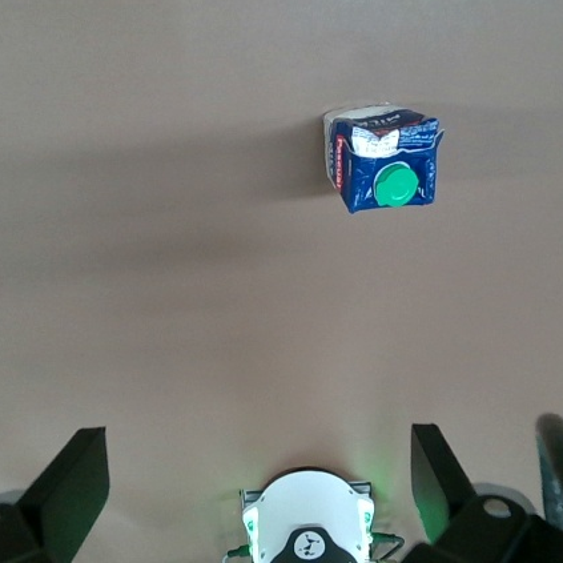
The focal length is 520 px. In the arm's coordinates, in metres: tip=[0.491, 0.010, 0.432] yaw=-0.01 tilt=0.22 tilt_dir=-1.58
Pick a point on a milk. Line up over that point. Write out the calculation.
Milk: at (386, 164)
Where the gripper would land: (279, 169)
Error right in the picture ≈ 0.083 m
Error up in the picture ≈ 0.041 m
Picture right, in the arm's axes = (cos(yaw), sin(yaw)) = (cos(-0.01), sin(-0.01)) = (1.000, -0.010)
Picture up, in the arm's axes = (-sin(yaw), cos(yaw)) = (0.010, 1.000)
Move = error right × picture right + error up × picture up = 0.083 × (1.000, -0.010) + 0.041 × (0.010, 1.000) = (0.083, 0.040) m
New position = tip + move = (0.491, 0.010) + (0.083, 0.040) = (0.574, 0.050) m
Distance to move = √(0.083² + 0.040²) = 0.092 m
Lined up already (within 0.02 m)? 0.092 ≥ 0.02, so no
